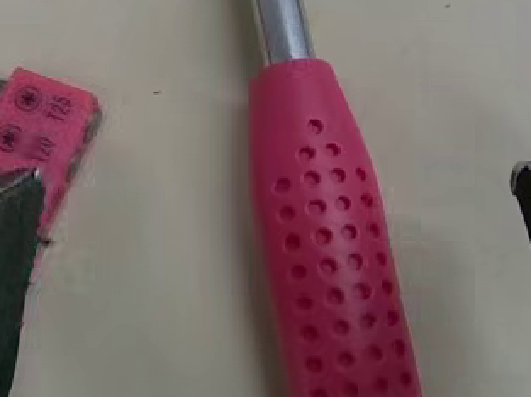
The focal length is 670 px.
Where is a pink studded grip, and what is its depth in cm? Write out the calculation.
Position in the image: (346, 346)
Edges: (279, 333), (400, 307)
Size in the image = √((400 − 279)² + (333 − 307)²) = 124 px
Real size ≈ 2.0 cm
Depth = focal length × real size ÷ size in the image = 670 × 2.0 ÷ 124 = 10.8 cm
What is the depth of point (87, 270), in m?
0.121
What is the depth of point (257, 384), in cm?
11.6
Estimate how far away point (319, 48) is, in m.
0.136
